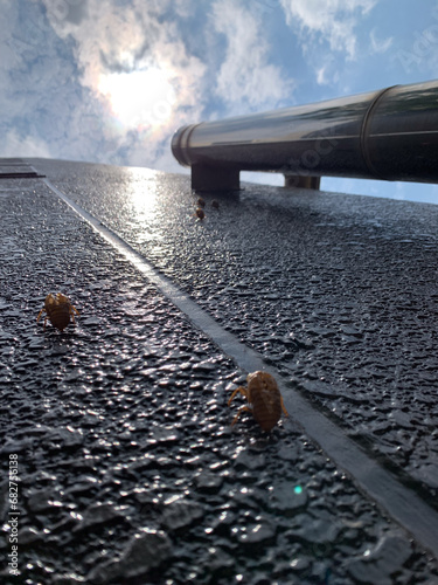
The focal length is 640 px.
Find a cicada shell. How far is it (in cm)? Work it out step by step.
Position in the image: (262, 399)
Edges: (251, 373), (272, 427)
Size in the image = sqrt((272 - 251)**2 + (427 - 373)**2) = 58 px
Real size ~ 2.4 cm
Depth = focal length * real size / size in the image = 640 * 2.4 / 58 = 26.5 cm
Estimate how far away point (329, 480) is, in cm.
23.8
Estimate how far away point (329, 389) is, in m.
0.295
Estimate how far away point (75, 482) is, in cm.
23.7
